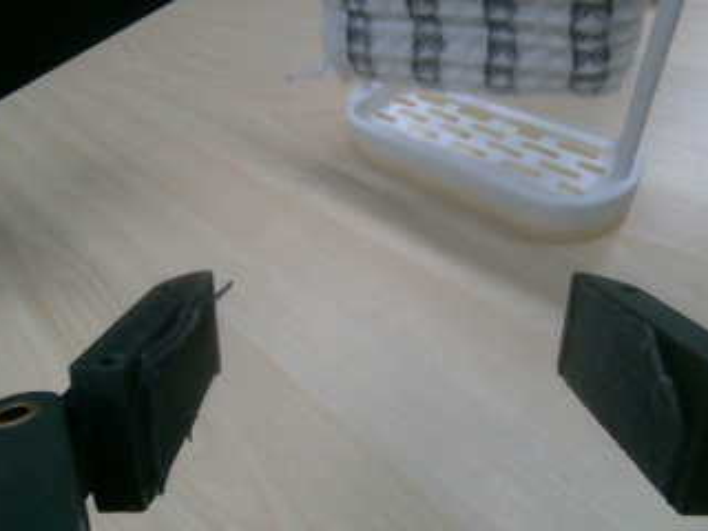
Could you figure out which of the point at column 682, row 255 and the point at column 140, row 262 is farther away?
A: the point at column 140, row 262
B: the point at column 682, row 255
A: the point at column 140, row 262
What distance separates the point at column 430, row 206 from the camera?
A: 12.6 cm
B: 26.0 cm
B: 26.0 cm
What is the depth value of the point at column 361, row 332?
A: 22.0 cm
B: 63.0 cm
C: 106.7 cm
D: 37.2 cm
A: 22.0 cm
